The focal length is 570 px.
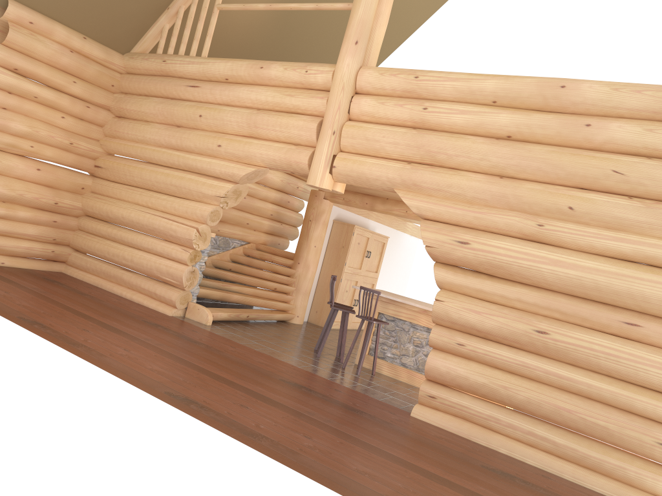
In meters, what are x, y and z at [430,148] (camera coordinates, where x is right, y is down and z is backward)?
(1.33, -1.32, -7.61)

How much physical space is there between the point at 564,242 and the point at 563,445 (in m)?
2.27

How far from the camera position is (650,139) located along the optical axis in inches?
250

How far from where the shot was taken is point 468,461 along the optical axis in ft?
19.4

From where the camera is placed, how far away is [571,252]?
6.60 metres

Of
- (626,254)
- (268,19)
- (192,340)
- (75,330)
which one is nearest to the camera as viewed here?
(626,254)

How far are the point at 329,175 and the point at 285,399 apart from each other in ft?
11.2

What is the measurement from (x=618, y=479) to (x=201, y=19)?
960 centimetres

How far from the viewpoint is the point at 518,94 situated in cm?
716

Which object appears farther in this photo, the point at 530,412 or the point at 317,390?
the point at 317,390

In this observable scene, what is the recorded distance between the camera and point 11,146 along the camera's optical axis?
9839 mm

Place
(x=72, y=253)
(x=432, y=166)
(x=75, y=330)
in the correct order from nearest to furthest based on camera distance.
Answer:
1. (x=75, y=330)
2. (x=432, y=166)
3. (x=72, y=253)

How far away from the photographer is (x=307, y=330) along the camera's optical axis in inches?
467

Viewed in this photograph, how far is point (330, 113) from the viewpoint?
27.5 ft

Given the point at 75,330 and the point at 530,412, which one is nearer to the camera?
the point at 530,412

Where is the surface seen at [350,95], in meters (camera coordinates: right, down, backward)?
(0.29, -2.24, -8.40)

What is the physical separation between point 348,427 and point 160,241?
18.0ft

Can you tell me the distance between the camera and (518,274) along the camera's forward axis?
22.4ft

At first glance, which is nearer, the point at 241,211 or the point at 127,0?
the point at 127,0

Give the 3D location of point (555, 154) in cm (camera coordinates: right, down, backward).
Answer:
(265, -111, -679)

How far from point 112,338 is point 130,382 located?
5.42 feet

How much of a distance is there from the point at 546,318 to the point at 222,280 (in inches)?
296

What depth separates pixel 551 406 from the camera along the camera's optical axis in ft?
21.0
